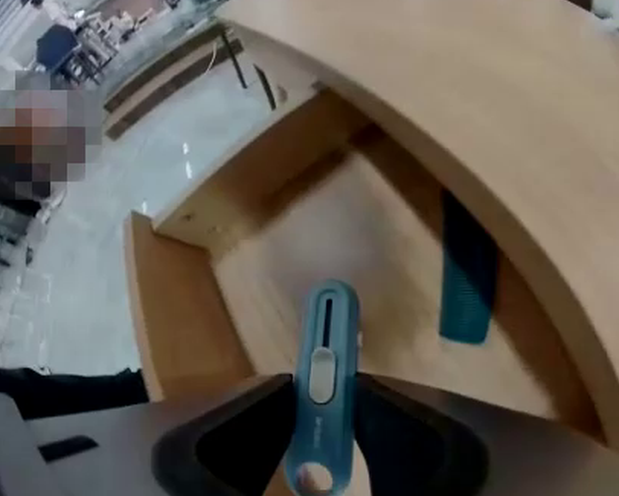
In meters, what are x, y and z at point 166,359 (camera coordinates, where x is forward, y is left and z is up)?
(0.124, 0.091, -0.068)

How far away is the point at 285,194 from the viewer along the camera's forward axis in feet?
0.730

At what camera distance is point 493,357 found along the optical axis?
12.1 centimetres

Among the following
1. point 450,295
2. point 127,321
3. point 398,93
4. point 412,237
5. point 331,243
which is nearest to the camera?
point 398,93

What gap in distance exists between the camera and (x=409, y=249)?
168 millimetres

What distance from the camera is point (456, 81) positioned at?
0.263 feet

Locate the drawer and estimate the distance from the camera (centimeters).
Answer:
[180,321], 15.1 centimeters

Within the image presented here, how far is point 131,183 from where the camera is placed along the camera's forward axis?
1.180 metres

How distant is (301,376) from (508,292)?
15.4cm

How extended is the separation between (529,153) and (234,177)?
0.193m

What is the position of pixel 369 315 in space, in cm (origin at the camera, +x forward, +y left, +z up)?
(16.1, -4.4, -4.9)

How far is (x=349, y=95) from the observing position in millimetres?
115

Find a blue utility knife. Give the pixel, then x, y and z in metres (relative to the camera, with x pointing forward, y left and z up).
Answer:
(322, 383), at (0.096, -0.005, -0.062)

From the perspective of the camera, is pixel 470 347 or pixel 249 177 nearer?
pixel 470 347

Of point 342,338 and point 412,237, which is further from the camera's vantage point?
point 412,237

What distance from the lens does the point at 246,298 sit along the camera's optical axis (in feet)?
0.643

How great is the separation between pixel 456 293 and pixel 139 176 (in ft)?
5.162

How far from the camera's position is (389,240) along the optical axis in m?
0.176

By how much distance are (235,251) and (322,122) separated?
141 millimetres
